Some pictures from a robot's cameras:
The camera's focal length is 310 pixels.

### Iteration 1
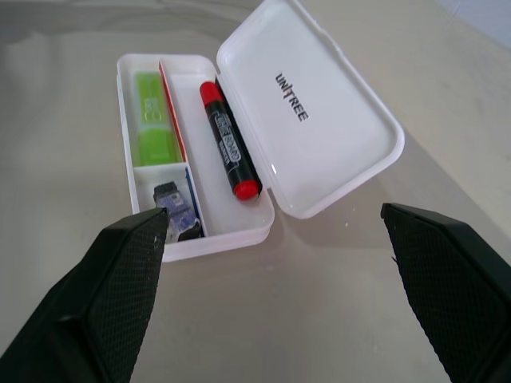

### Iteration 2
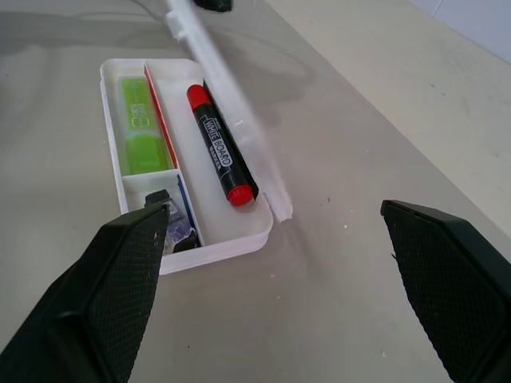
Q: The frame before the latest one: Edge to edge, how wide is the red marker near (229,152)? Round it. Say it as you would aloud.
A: two centimetres
